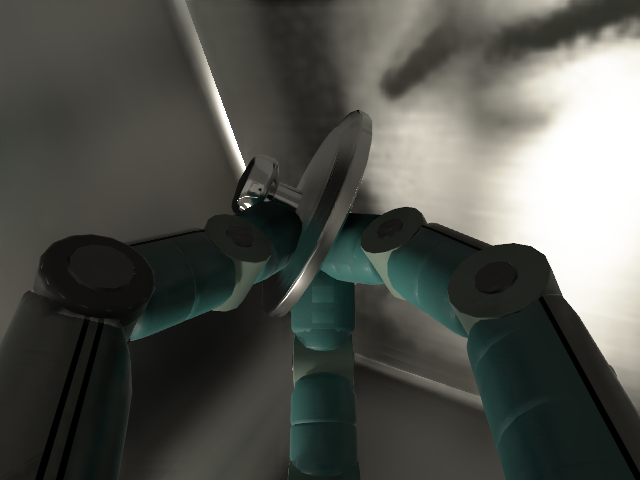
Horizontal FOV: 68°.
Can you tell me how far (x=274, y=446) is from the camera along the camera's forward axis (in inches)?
10.71

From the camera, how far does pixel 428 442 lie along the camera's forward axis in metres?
0.252

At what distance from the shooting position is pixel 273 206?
12.4 cm

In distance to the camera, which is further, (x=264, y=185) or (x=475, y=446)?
(x=475, y=446)

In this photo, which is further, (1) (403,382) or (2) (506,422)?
(1) (403,382)

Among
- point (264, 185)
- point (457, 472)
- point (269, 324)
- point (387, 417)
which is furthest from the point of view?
point (269, 324)

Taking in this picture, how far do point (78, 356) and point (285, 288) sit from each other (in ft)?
0.213

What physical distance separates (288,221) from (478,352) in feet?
0.201

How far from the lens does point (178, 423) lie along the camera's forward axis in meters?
0.254

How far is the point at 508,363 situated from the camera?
68 mm

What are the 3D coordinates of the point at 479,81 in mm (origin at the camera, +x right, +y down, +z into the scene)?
(52, -52, 156)

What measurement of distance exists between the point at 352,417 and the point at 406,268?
4.8 centimetres

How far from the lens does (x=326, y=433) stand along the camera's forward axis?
4.65 inches

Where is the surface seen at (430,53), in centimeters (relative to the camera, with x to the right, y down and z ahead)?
(3.7, -6.2, 15.9)

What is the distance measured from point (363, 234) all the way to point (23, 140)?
5.28 inches

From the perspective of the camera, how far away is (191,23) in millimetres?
208

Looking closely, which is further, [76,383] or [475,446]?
[475,446]

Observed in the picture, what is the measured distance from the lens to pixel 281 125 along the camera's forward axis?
21.6 cm

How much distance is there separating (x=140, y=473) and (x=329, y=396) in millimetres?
169

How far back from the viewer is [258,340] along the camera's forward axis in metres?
0.290

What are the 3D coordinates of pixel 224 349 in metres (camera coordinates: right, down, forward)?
(-0.054, 0.062, 0.271)

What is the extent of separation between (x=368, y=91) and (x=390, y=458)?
0.609 ft

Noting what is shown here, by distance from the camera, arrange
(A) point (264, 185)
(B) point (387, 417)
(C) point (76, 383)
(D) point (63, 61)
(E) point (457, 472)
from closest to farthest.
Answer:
1. (C) point (76, 383)
2. (A) point (264, 185)
3. (D) point (63, 61)
4. (E) point (457, 472)
5. (B) point (387, 417)
